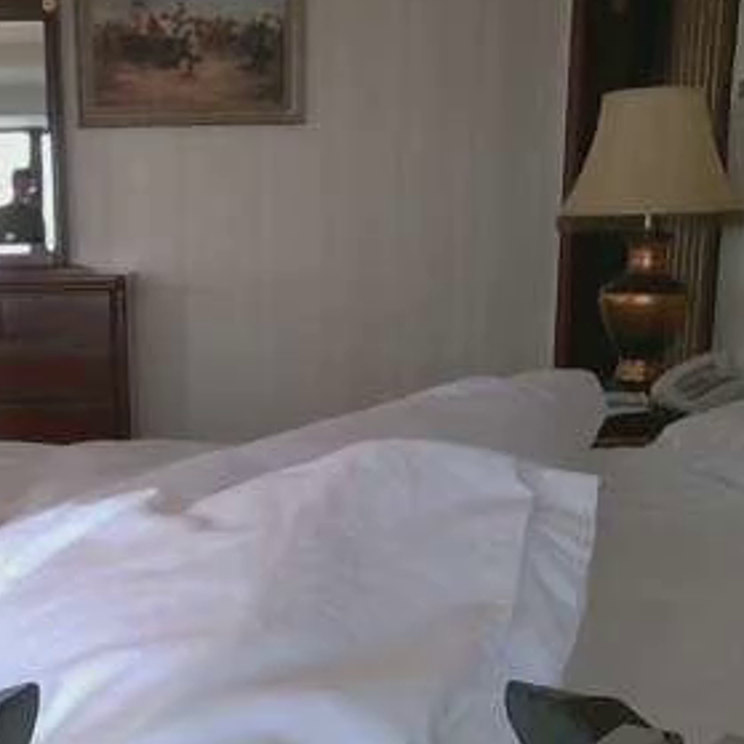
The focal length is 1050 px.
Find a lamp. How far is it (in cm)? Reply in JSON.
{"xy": [654, 164], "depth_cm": 238.5}
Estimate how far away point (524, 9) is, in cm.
359.5
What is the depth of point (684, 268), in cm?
278.6
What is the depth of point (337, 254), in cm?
376.1
